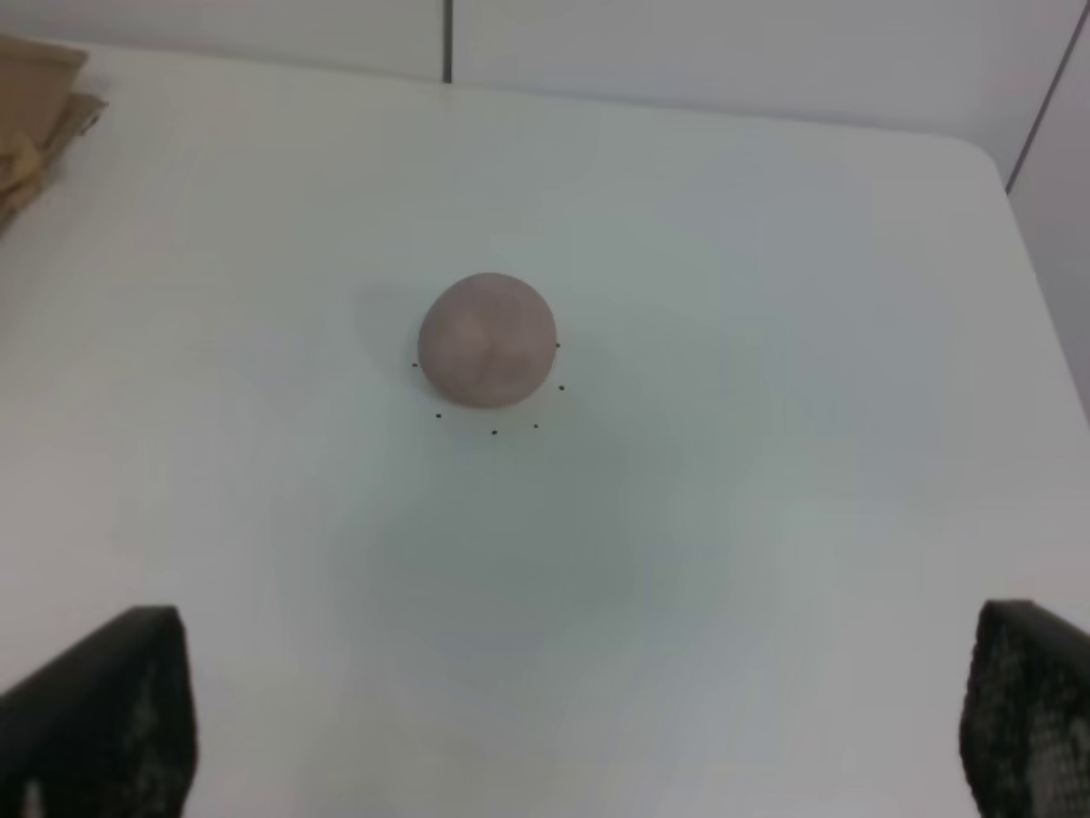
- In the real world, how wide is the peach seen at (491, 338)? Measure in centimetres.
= 6.4
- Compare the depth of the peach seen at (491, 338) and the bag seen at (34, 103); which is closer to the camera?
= peach
